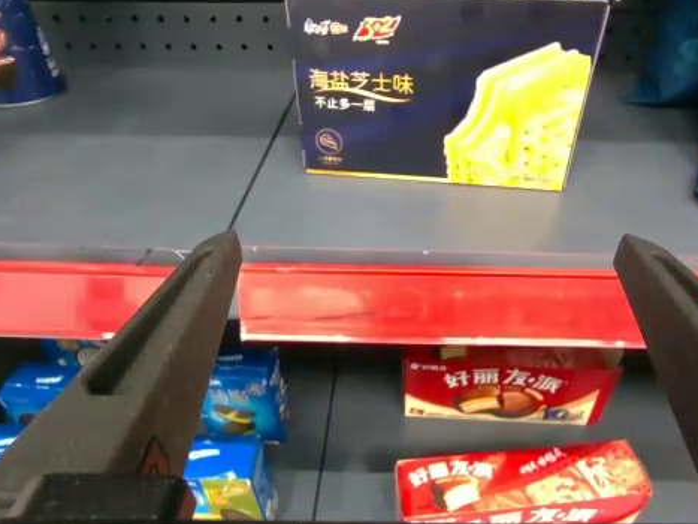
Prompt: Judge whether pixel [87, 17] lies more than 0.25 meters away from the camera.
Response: Yes

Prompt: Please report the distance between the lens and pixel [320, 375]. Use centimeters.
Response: 68.8 centimeters.

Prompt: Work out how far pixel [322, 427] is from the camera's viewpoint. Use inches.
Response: Roughly 24.8 inches from the viewpoint.

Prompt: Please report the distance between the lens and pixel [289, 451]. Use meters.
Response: Approximately 0.606 meters.

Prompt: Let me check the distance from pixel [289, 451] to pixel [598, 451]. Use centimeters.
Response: Roughly 35.4 centimeters in a straight line.

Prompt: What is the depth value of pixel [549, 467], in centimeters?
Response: Roughly 47.0 centimeters from the viewpoint.

